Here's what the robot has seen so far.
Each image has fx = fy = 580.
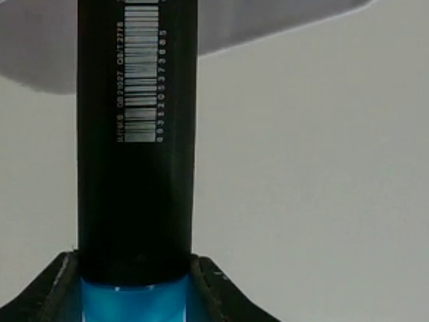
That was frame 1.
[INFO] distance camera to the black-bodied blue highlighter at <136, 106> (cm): 12
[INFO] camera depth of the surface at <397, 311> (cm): 41
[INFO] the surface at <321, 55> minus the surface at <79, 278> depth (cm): 26
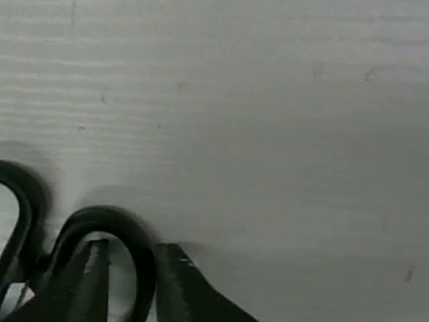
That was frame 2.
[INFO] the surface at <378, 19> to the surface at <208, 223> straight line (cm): 6
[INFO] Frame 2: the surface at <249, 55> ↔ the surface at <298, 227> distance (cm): 4
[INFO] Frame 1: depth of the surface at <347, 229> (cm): 40
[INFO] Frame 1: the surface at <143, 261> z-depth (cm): 12
